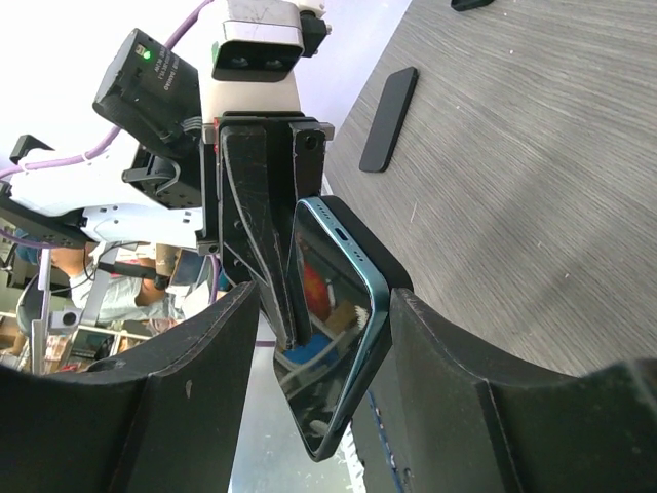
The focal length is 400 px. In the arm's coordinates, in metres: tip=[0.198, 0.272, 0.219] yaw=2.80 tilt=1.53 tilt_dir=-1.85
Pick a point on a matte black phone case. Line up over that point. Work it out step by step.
Matte black phone case: pixel (388, 266)
Where the gripper would land: (615, 384)
Error right in the image ≈ 0.015 m (measured parallel to the ground, though from here the point appears left of the landing spot)
Error up in the image ≈ 0.012 m
Image right, in the arm's axes = (cos(yaw), sin(yaw)) = (cos(2.80), sin(2.80)) = (-0.942, 0.335)
Image up, in the arm's axes = (-sin(yaw), cos(yaw)) = (-0.335, -0.942)
Move = error right × image right + error up × image up = 0.015 × (-0.942, 0.335) + 0.012 × (-0.335, -0.942) = (-0.018, -0.006) m
New position = tip + move = (0.198, 0.272) + (-0.018, -0.006) = (0.180, 0.266) m
Length of the move = √((-0.018)² + (-0.006)²) = 0.019 m
Already lined up (within 0.02 m)? 0.019 < 0.02, so yes
